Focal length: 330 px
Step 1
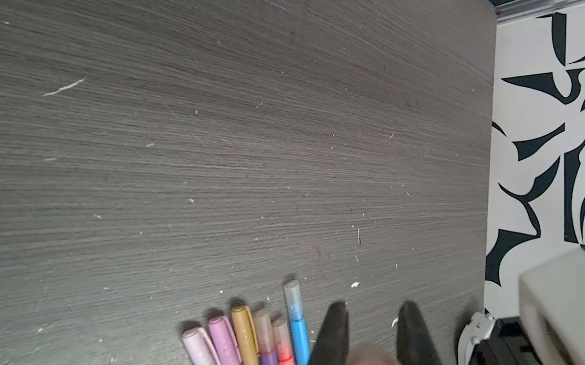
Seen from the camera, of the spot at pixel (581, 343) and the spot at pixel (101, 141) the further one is the spot at pixel (101, 141).
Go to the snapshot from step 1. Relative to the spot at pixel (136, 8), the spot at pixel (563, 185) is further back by 28.1 centimeters.
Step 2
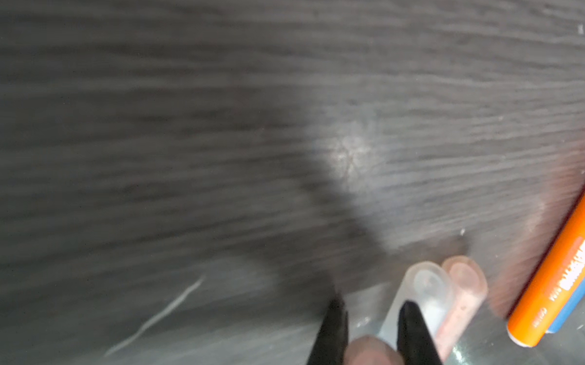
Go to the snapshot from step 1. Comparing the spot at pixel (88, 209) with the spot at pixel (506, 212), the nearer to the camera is the spot at pixel (88, 209).
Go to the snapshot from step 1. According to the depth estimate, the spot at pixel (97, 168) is 27.5 centimeters from the camera.
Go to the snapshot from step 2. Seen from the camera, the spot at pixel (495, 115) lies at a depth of 7.1 centimeters.
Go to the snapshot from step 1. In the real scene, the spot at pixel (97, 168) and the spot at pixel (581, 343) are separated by 29.3 centimeters, point to point.
